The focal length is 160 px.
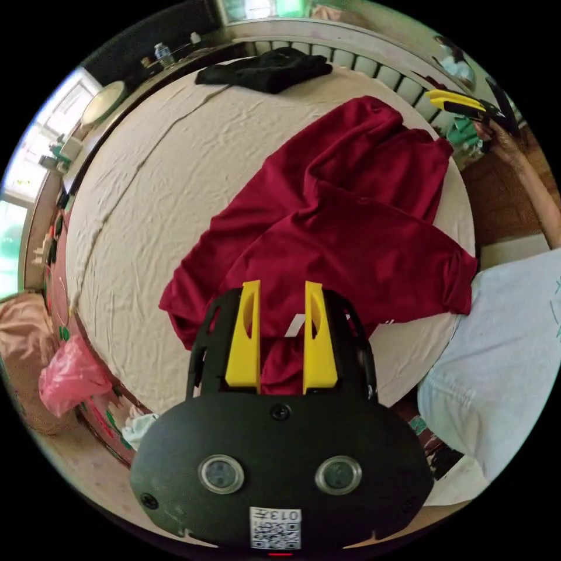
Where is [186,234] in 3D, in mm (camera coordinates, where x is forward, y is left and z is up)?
(240, 162, 84)

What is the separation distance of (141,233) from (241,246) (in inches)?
8.83

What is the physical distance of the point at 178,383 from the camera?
239 millimetres

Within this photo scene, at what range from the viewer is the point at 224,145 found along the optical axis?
0.795 feet

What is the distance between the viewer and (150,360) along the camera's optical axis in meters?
0.240

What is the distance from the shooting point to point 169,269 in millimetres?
240

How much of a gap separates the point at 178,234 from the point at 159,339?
192 millimetres

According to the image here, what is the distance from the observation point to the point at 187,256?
0.703 feet

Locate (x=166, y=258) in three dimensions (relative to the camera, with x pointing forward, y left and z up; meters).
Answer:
(0.240, 0.202, 0.045)

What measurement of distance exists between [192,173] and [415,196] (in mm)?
423

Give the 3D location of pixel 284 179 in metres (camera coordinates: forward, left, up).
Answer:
(0.217, -0.003, 0.156)

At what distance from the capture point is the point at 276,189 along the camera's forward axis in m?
0.221

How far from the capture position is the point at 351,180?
222 millimetres

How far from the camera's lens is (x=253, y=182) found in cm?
22.5

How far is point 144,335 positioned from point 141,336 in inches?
0.42

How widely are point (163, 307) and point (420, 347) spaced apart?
46.0cm

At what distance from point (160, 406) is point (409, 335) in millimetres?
534

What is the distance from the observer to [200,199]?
241 millimetres
